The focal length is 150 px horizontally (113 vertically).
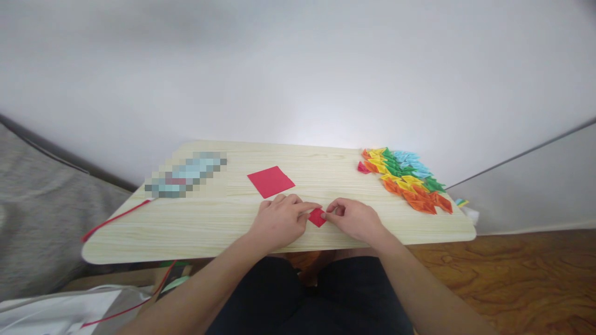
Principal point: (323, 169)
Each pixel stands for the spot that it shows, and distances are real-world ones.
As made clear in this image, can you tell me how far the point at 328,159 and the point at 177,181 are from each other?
0.39 meters

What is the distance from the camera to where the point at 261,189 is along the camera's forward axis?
35.8 cm

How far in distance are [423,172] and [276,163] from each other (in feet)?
1.58

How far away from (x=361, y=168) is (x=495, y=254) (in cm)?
151.8

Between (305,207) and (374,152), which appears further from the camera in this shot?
(374,152)

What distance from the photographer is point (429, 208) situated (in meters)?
0.39

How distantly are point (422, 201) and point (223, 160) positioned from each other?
556 millimetres

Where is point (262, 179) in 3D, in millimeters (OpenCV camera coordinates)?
(-157, 36, 381)

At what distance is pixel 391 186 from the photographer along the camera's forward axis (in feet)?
1.40

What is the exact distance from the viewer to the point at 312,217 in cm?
33.3

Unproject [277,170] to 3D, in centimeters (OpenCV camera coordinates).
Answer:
(-12.7, 0.9, 41.3)

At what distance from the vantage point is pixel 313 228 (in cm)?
31.5

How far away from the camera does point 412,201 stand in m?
0.40

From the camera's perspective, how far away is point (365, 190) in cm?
41.4

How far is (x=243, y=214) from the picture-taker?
1.088ft

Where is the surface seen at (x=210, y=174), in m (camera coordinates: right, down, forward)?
(-0.283, 0.020, 0.373)

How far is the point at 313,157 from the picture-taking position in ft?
1.53

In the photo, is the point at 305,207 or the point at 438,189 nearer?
the point at 305,207

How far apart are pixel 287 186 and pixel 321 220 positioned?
0.456 ft

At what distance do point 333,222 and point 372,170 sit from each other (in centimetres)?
26.2
